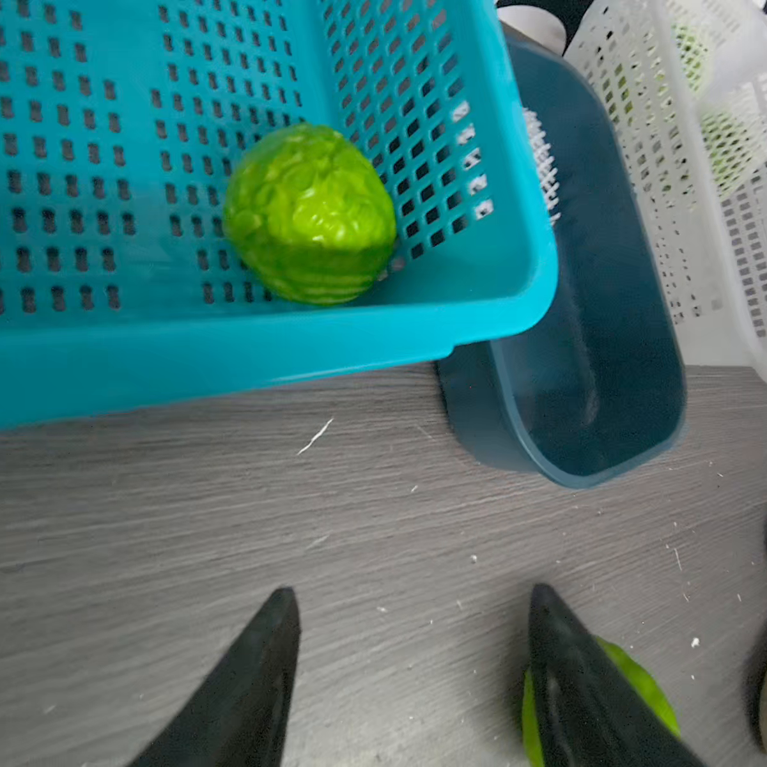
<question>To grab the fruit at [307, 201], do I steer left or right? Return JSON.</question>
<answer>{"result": "left"}</answer>
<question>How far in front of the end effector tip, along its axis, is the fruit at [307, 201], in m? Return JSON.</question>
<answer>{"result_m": 0.106}</answer>
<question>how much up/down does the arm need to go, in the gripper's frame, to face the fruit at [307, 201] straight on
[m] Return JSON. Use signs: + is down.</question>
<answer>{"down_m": -0.068}</answer>
